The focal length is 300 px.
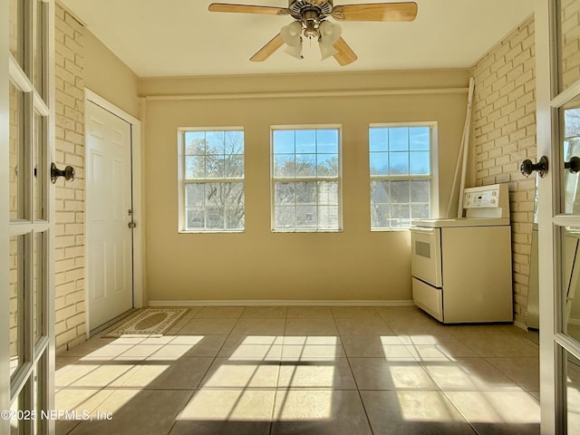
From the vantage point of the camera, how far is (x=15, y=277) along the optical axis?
76 cm

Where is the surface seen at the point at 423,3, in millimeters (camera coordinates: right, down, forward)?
(1059, -1697, 2385)

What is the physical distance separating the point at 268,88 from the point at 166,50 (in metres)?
1.13

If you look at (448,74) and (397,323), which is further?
(448,74)

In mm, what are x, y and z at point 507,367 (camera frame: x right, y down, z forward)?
(1466, 1013, 2033)

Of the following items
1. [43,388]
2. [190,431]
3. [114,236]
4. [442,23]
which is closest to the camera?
[43,388]

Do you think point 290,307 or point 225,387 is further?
point 290,307

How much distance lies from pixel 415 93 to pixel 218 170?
2468 millimetres

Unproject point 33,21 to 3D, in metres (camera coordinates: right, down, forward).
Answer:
(-0.73, -0.56, 0.85)

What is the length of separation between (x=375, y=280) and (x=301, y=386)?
1922 mm

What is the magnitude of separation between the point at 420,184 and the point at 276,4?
7.93 feet

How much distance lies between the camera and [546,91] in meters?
0.98

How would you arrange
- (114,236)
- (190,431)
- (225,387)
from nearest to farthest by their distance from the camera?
(190,431), (225,387), (114,236)

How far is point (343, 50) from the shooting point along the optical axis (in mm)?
2443

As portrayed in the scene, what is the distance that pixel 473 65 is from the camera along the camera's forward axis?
336cm

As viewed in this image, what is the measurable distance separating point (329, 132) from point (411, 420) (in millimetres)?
2917

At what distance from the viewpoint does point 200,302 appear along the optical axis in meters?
3.55

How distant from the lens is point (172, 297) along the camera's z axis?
140 inches

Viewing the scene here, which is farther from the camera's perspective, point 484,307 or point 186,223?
point 186,223

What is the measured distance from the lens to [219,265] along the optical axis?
11.7ft

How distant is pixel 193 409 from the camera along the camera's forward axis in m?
1.61

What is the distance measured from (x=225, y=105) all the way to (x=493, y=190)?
3006mm

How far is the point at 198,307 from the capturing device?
3482mm
